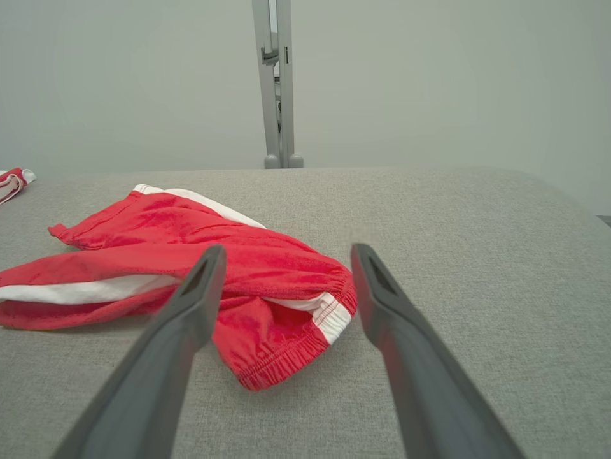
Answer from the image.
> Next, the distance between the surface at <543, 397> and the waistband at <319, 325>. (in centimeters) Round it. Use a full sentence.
The actual distance between the surface at <543, 397> and the waistband at <319, 325> is close to 16 cm.
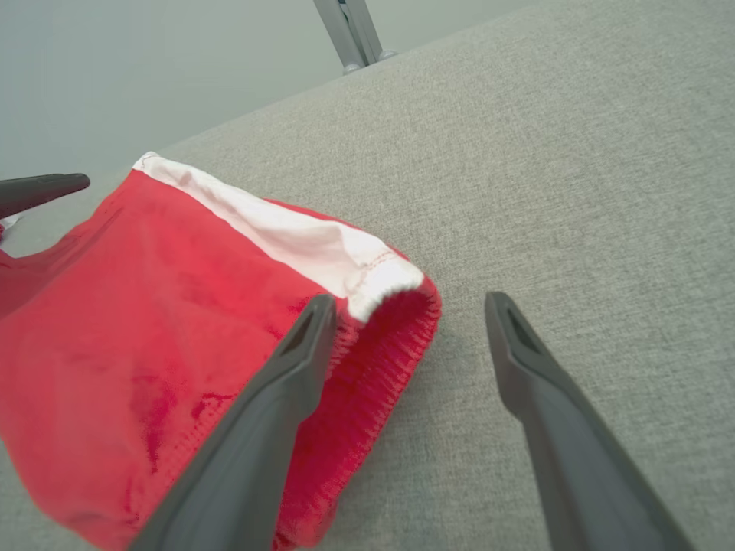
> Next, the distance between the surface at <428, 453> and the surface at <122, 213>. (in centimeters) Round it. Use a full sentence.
The actual distance between the surface at <428, 453> and the surface at <122, 213> is close to 27 cm.
